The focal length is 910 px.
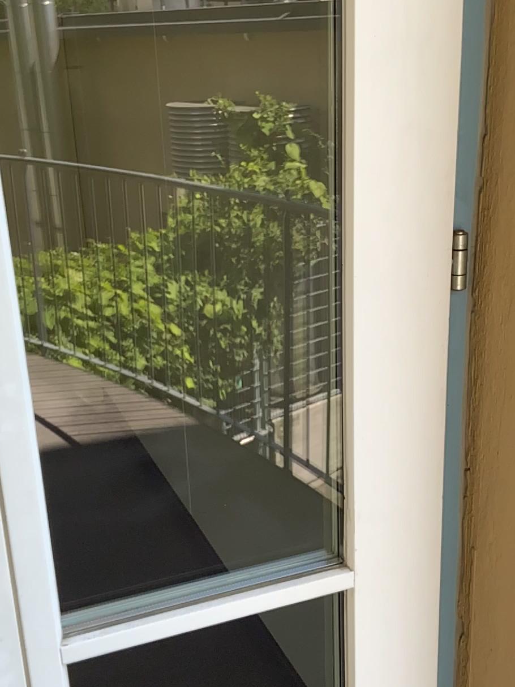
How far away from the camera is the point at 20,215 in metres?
3.83

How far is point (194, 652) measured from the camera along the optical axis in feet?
7.83

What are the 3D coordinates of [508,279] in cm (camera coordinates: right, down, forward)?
(28, -7, 102)

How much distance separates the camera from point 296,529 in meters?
2.19

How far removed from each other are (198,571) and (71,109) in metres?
2.08

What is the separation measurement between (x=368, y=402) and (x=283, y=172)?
859 mm

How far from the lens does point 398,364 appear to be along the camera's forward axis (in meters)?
1.06

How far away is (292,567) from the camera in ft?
3.69

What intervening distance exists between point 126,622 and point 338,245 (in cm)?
51

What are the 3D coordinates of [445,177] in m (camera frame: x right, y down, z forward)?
(0.21, -0.19, 1.02)

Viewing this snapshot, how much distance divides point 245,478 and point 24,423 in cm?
147

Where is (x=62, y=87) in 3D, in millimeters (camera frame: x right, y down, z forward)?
(-826, -1083, 3870)

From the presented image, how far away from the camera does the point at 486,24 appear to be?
0.99 metres

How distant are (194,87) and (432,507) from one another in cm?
153

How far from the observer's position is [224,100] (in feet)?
7.02

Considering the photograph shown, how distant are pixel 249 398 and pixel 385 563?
1.14m

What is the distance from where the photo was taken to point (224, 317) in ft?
7.50

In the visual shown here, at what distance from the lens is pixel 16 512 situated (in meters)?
0.95
